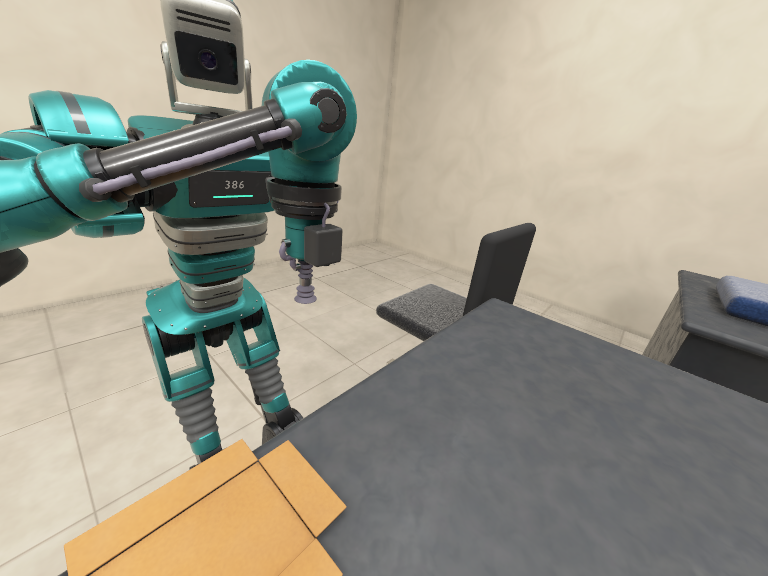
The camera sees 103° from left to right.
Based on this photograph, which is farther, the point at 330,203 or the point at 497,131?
the point at 497,131

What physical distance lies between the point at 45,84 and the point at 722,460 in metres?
3.19

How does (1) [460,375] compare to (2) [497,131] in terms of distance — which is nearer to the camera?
(1) [460,375]

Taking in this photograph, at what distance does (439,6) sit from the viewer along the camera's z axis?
3.04m

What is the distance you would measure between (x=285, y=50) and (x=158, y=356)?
2959 millimetres

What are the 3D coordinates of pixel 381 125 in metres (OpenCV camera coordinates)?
(-0.030, -1.980, 3.720)

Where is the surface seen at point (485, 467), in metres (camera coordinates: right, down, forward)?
(0.161, 0.285, 0.485)

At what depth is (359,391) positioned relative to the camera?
23.87 inches

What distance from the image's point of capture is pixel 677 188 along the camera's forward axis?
2.24 meters

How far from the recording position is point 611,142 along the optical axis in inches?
95.38

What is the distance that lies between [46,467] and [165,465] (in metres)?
0.41

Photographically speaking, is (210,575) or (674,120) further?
(674,120)

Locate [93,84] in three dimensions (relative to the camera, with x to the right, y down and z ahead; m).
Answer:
(-1.799, -1.260, 1.891)

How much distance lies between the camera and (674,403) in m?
0.67

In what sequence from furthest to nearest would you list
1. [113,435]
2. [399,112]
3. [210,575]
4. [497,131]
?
1. [399,112]
2. [497,131]
3. [113,435]
4. [210,575]

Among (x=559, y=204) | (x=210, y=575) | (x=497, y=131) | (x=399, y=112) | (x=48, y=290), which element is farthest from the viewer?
(x=399, y=112)

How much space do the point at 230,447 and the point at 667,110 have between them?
321.0 centimetres

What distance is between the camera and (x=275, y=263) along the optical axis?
3242 millimetres

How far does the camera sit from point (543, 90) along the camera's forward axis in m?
2.64

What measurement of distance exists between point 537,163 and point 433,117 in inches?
49.82

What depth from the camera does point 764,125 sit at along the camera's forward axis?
1.92 metres

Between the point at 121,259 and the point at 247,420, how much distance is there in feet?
5.89

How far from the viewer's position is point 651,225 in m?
2.38
